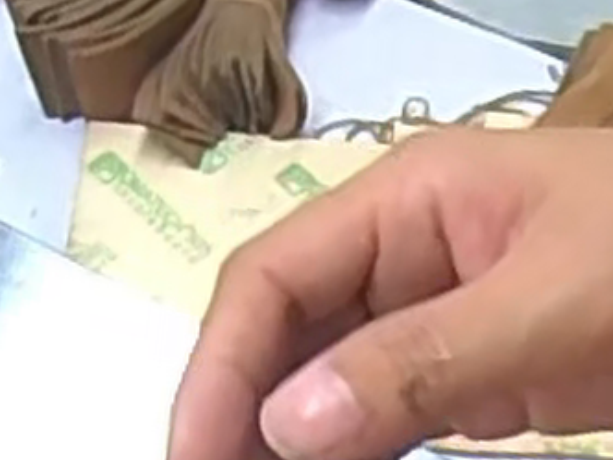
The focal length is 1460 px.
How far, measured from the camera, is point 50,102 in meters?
0.69

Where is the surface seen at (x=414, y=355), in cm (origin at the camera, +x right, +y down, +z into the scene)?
(1.8, 2.1, 24.7)

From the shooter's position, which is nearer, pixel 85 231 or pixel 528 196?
pixel 528 196

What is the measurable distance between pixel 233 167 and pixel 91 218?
0.07 metres

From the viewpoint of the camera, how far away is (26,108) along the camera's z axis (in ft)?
2.26

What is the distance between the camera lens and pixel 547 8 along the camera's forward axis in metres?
0.75

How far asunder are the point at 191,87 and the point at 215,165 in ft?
0.12

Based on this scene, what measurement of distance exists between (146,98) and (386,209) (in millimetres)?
404

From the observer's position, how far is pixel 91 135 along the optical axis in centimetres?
67.6

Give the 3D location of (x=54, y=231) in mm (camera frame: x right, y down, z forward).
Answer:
(-116, 1, 666)

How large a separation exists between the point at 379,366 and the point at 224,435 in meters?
0.03

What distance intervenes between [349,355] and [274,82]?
1.435 feet

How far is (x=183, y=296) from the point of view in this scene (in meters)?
0.63

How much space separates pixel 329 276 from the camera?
267mm

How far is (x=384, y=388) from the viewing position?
0.25 metres

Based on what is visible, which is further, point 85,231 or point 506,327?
point 85,231

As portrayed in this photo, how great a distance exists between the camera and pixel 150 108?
65.9 centimetres

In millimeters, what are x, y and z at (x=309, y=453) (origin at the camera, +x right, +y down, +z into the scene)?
(0, 38, 247)

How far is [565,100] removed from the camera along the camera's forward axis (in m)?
0.69
